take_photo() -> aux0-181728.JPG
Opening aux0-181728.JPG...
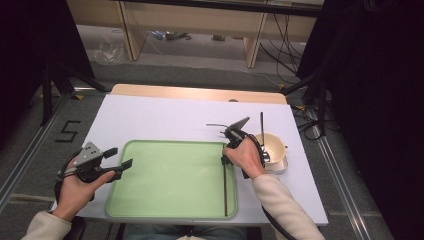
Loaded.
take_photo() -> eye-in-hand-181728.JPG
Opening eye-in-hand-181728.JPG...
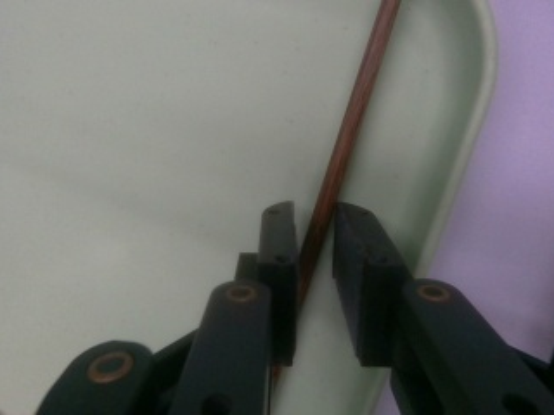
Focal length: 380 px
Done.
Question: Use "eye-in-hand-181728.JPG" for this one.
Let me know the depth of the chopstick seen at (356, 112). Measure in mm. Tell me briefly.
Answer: Somewhere near 100 mm.

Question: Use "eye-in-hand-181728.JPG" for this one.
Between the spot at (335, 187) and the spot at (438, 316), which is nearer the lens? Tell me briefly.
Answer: Closer: the spot at (438, 316)

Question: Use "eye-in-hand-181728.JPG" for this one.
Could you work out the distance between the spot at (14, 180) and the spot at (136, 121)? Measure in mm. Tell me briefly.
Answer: I'd say 62 mm.

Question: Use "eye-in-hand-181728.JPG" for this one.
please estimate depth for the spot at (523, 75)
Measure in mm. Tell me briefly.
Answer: Around 91 mm.

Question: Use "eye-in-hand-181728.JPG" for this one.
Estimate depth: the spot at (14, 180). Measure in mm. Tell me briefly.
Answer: Somewhere near 146 mm.

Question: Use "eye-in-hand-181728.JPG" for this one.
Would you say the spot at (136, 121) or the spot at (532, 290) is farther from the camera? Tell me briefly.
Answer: The spot at (136, 121) lies farther out.

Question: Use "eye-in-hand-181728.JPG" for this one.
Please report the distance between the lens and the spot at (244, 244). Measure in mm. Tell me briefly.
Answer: 119 mm.

